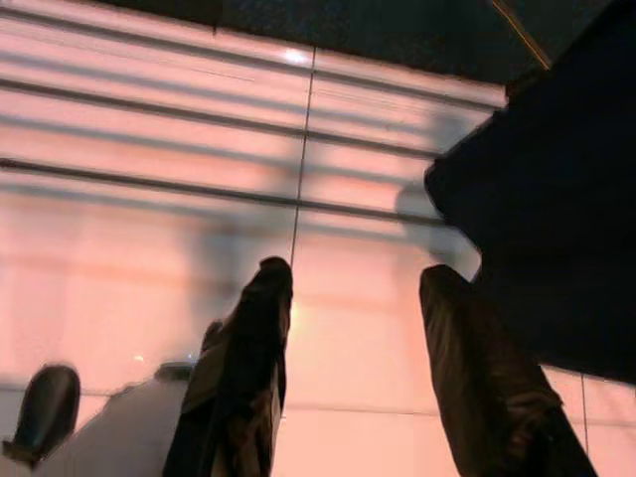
distance camera to pixel x=434, y=276 (mm)	98
camera depth of pixel x=443, y=104 (mm)	775
pixel x=82, y=69 depth value (mm)	631
estimated 3D distance, pixel x=442, y=188 to pixel x=52, y=393 (mm)	620
distance pixel x=64, y=314 to pixel x=82, y=69 (mm)	378
